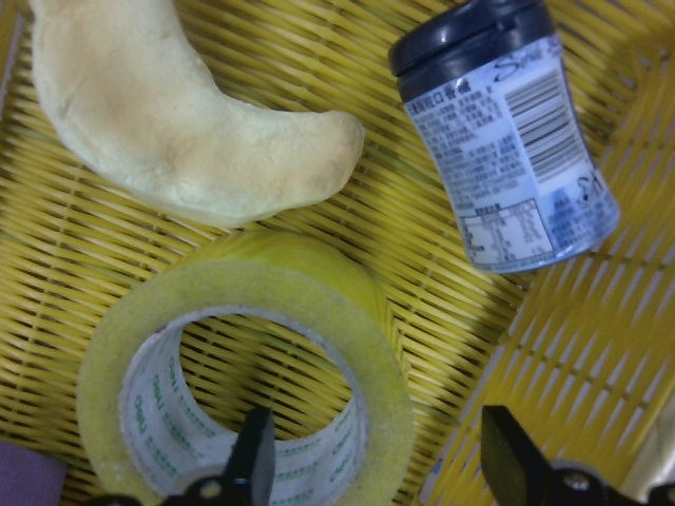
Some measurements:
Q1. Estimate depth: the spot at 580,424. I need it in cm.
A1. ~16.1 cm

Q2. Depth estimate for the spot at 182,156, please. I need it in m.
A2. ~0.149 m

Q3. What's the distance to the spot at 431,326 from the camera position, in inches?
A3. ~7.9 in

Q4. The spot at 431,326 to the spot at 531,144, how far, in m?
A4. ~0.089 m

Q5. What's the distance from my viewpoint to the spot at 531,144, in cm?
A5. ~13.6 cm

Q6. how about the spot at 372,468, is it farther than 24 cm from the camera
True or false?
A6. false

